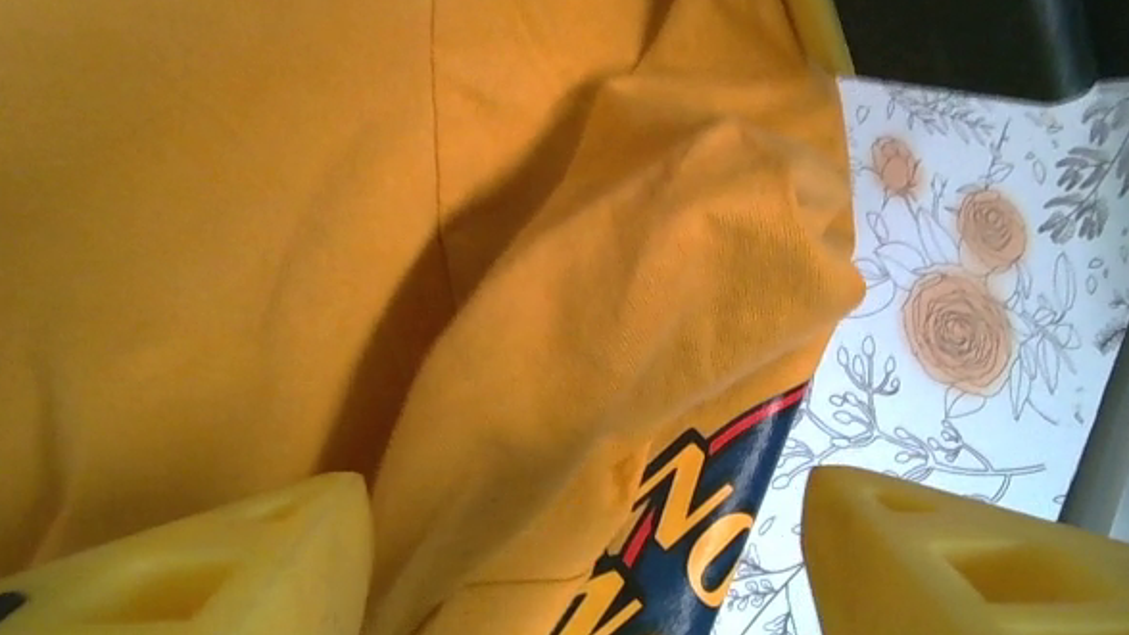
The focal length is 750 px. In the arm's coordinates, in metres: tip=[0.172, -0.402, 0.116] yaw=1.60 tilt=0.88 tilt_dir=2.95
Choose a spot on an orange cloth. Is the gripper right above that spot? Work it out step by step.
Orange cloth: pixel (398, 133)
Spot straight below the gripper: (484, 522)
Error right in the picture ≈ -0.027 m
Error up in the picture ≈ 0.071 m
Picture right, in the arm's axes = (cos(yaw), sin(yaw)) = (cos(1.60), sin(1.60)) = (-0.029, 1.000)
Picture up, in the arm's axes = (-sin(yaw), cos(yaw)) = (-1.000, -0.029)
Move = error right × picture right + error up × picture up = -0.027 × (-0.029, 1.000) + 0.071 × (-1.000, -0.029) = (-0.070, -0.029) m
Goal = tip + move = (0.172, -0.402) + (-0.070, -0.029) = (0.102, -0.431) m
Distance to move = √((-0.070)² + (-0.029)²) = 0.076 m
Lined up (within 0.02 m)? 0.076 ≥ 0.02, so no
